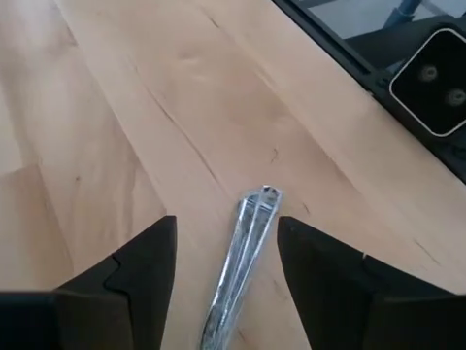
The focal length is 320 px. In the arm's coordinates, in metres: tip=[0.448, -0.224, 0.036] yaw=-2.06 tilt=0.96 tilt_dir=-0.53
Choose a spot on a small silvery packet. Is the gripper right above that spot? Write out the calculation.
Small silvery packet: at (242, 257)
Spot straight below the gripper: (220, 264)
Gap right in the image ~ 0.008 m
Gap up in the image ~ 0.003 m
Image right, in the arm's axes = (cos(yaw), sin(yaw)) = (cos(-2.06), sin(-2.06)) = (-0.470, -0.883)
Image up, in the arm's axes = (-sin(yaw), cos(yaw)) = (0.883, -0.470)
Move = gap right * image right + gap up * image up = 0.008 * (-0.470, -0.883) + 0.003 * (0.883, -0.470) = (-0.001, -0.008) m
Target = tip + move = (0.448, -0.224) + (-0.001, -0.008) = (0.447, -0.232) m
Length of the move = sqrt((-0.001)**2 + (-0.008)**2) = 0.008 m
Lined up (within 0.02 m)? 0.008 < 0.02, so yes
